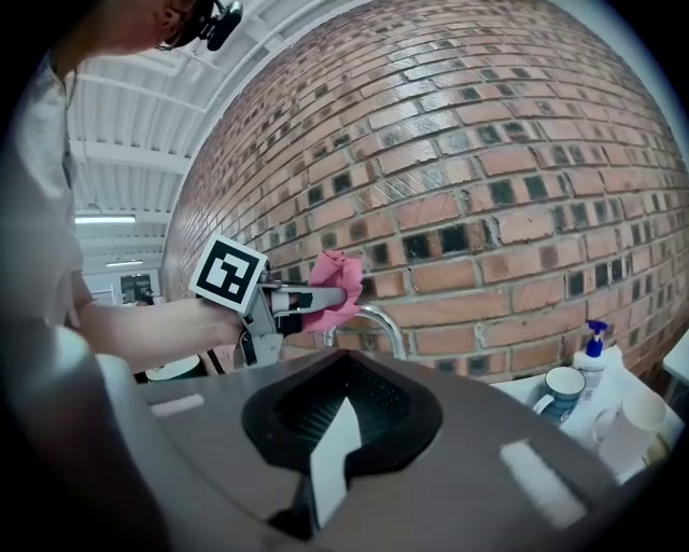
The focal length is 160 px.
| the point at x=327, y=221 depth estimate | 368 mm |
| closer: the point at x=289, y=328 or the point at x=216, y=333 | the point at x=216, y=333 |
| the point at x=476, y=229 observed depth | 230 mm |
| range to the point at x=297, y=218 | 411 mm |
| camera range to the point at x=387, y=245 | 309 mm |
| depth at the point at x=472, y=293 | 242 mm |
